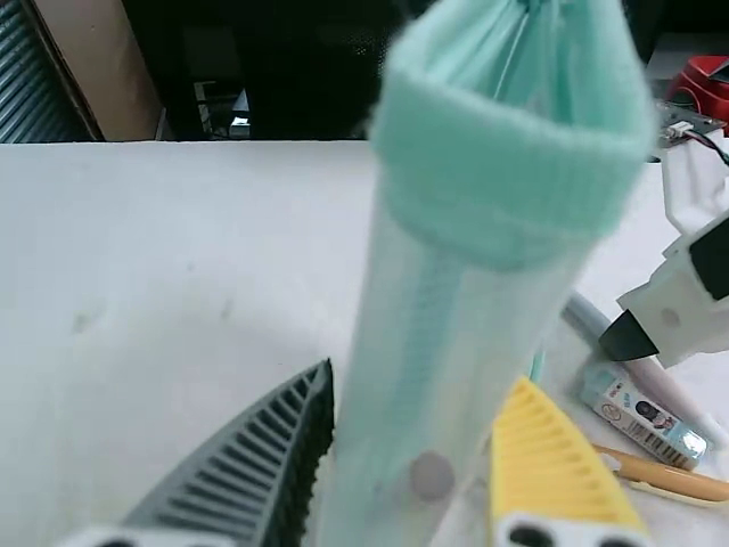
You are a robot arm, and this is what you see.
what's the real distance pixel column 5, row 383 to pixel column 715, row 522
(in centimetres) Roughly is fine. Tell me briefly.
I get 35 centimeters.

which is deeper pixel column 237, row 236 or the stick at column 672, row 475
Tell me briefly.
Pixel column 237, row 236, it's more distant.

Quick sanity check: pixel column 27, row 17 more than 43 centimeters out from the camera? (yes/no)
Yes.

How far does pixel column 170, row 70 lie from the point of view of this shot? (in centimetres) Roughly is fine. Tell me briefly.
Pixel column 170, row 70 sits about 134 centimeters away.

